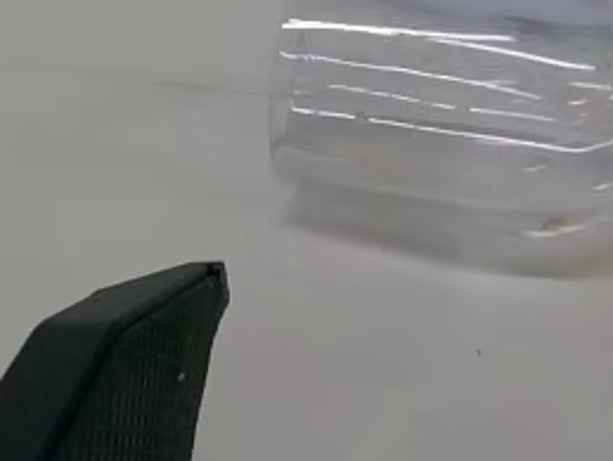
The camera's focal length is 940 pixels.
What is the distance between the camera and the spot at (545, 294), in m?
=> The spot at (545, 294) sits about 0.232 m away.
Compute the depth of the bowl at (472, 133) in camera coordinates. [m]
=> The bowl at (472, 133) sits about 0.227 m away.
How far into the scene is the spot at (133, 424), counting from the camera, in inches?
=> That's 3.1 in.
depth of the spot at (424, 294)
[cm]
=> Approximately 23.4 cm.
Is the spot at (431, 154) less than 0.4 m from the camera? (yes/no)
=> yes
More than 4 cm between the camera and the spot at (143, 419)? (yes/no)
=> yes
